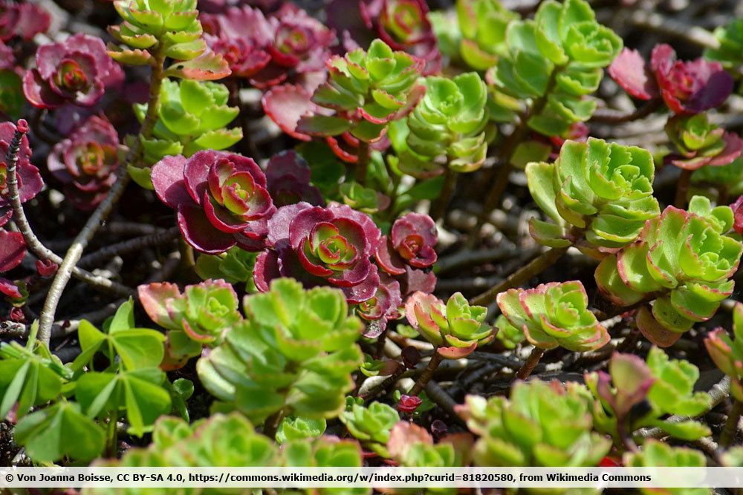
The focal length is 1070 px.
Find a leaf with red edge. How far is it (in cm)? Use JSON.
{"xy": [200, 67], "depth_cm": 23.7}
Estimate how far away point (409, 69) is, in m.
0.236
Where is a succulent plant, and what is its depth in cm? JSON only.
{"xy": [202, 445], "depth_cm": 17.9}
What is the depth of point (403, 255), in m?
0.238
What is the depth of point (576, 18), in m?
0.261
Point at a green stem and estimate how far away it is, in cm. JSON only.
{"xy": [105, 203], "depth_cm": 24.4}
